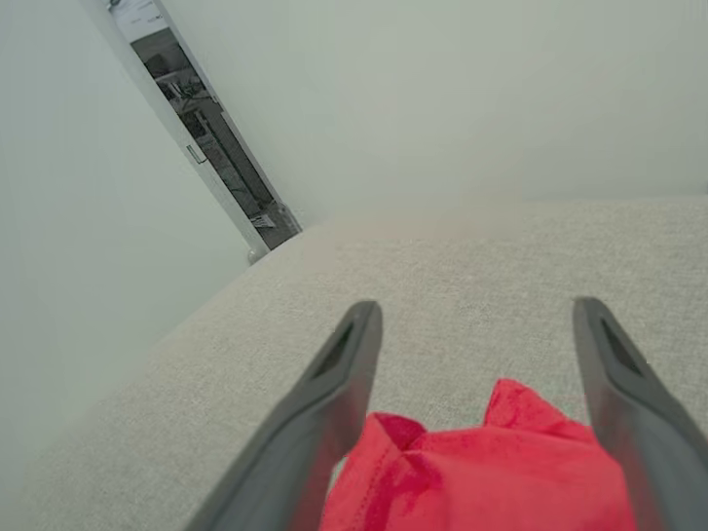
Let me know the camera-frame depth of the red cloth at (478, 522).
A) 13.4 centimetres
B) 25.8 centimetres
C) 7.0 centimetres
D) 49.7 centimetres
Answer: A)
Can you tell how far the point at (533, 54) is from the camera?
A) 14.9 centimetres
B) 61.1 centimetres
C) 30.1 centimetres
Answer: B)
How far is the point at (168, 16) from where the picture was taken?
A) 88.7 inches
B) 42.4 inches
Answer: B)
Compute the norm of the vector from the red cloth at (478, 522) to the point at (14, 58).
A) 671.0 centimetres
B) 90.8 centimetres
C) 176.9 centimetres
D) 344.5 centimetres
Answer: B)
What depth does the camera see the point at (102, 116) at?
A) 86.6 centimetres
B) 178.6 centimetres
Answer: A)
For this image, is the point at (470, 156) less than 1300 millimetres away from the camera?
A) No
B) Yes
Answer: B)
